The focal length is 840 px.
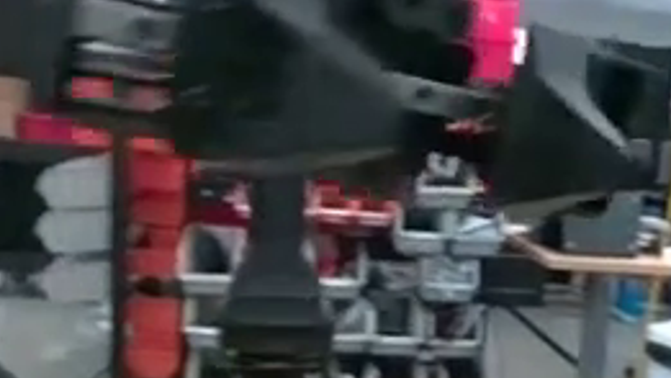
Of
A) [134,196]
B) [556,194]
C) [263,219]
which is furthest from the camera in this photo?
[134,196]

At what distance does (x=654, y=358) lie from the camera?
82.45 inches

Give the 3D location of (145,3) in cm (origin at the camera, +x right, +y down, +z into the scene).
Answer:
(-4.9, -4.8, 23.9)

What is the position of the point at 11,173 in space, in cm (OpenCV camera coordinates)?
(-127.8, -4.7, 365.1)

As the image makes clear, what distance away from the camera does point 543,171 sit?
222 millimetres

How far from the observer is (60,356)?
2759 mm

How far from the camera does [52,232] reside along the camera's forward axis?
275.6cm

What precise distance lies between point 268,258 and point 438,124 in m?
0.390

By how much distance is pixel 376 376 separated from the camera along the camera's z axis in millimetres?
2344

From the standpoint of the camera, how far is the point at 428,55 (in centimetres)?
25.8

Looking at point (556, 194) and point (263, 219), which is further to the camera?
point (263, 219)

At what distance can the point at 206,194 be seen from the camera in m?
2.573

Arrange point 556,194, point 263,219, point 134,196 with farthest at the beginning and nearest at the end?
point 134,196 > point 263,219 > point 556,194

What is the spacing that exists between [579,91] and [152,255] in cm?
254.2

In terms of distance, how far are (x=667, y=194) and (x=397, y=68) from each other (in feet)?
8.534

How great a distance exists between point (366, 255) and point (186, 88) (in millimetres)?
2206

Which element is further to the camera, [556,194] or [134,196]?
[134,196]

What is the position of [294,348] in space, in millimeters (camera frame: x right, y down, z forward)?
(-30, 124, 649)

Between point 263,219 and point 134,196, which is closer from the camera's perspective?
point 263,219

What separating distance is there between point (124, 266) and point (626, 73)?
2.528m

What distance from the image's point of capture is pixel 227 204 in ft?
8.349

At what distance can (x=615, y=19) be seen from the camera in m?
4.740

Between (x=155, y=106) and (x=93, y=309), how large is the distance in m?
2.635
